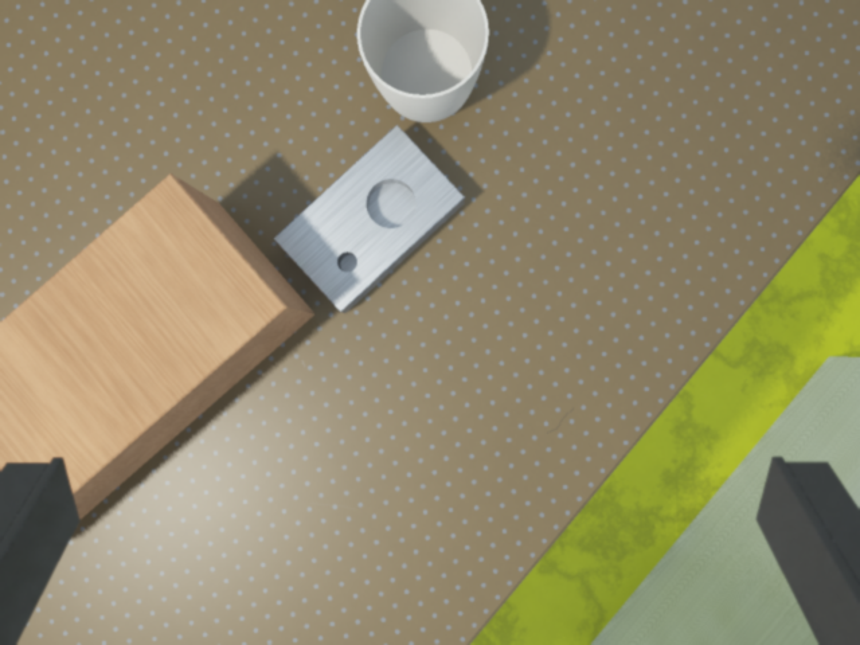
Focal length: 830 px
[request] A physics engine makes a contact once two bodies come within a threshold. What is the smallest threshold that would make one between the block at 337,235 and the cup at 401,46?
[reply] 8 millimetres
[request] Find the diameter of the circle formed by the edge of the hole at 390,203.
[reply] 27 millimetres
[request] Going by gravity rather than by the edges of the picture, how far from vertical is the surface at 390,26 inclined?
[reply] 6 deg
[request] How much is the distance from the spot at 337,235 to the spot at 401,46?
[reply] 114 millimetres
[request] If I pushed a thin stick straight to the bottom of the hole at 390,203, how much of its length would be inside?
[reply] 12 millimetres
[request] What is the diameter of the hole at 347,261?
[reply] 11 millimetres
